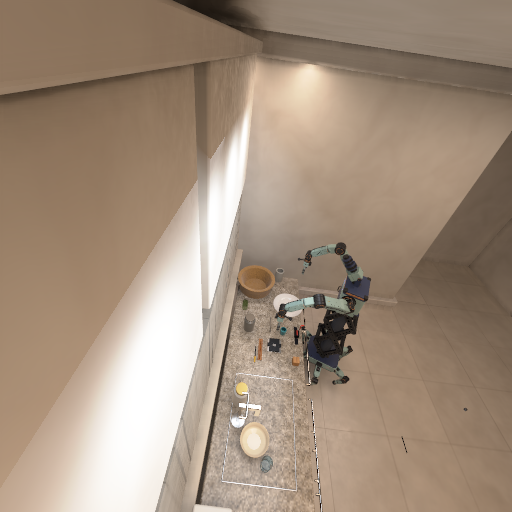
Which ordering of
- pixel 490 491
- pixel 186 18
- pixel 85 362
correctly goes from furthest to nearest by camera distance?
pixel 490 491
pixel 186 18
pixel 85 362

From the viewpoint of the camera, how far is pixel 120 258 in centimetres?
33.0

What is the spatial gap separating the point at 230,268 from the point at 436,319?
3451mm

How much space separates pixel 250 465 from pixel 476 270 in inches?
216.70

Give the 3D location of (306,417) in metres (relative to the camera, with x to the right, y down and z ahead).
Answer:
(0.362, 1.157, 1.801)

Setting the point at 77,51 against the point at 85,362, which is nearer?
the point at 77,51

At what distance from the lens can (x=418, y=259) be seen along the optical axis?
11.174ft

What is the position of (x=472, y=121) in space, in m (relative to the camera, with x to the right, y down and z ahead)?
(2.025, -1.258, 2.351)

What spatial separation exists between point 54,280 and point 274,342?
84.27 inches

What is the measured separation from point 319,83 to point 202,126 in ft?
6.77

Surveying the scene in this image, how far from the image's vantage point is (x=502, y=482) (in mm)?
2386

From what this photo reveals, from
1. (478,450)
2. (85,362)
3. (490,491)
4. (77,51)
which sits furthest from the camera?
(478,450)

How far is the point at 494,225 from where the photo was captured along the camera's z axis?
4.44 metres

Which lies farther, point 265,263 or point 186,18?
point 265,263

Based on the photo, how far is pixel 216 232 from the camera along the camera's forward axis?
1.11 metres

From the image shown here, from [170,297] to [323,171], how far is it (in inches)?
101.61

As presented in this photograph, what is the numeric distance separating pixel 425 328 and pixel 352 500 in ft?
8.19

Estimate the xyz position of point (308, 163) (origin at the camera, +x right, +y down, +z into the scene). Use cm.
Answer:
(56.6, -99.7, 270.9)

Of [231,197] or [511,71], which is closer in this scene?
[231,197]

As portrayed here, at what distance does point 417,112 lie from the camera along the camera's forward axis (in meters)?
2.34

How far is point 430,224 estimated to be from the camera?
306.0 cm

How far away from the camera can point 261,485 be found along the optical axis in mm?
1493

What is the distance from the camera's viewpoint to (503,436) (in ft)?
8.85
